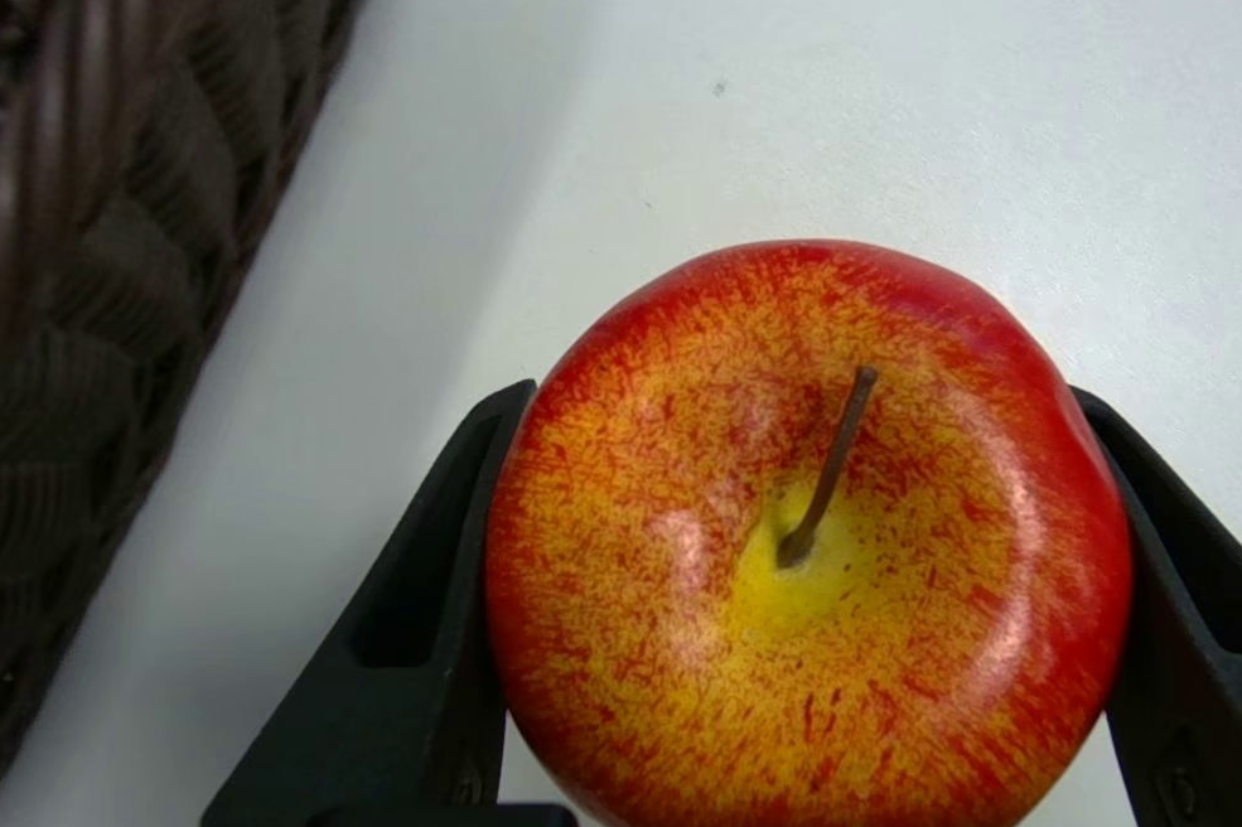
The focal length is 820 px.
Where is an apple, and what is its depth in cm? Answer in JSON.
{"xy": [812, 701], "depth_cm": 7.3}
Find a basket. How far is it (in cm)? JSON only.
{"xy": [117, 96], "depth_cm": 8.8}
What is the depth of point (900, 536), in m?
0.078
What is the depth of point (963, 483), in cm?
7.7
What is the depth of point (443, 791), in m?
0.069
